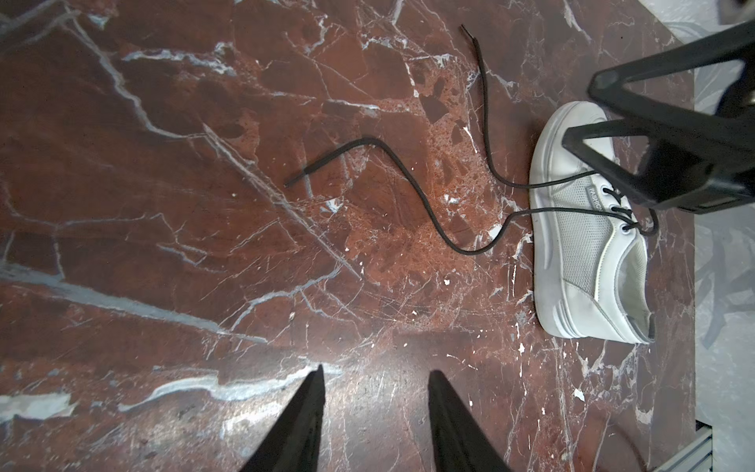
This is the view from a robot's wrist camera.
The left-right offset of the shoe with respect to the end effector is 207 millimetres to the right.
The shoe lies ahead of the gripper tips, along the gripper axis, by 153 millimetres.
